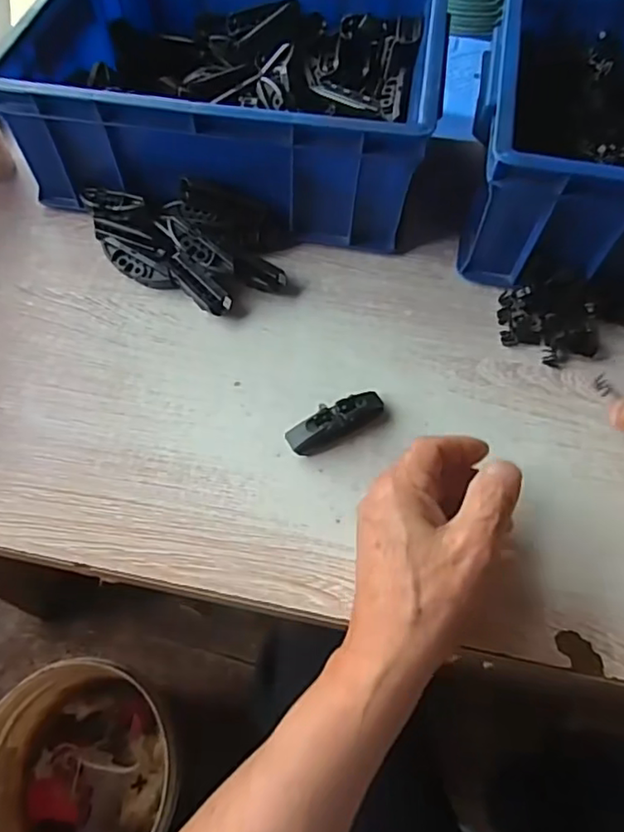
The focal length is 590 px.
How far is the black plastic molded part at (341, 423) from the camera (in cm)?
41.0
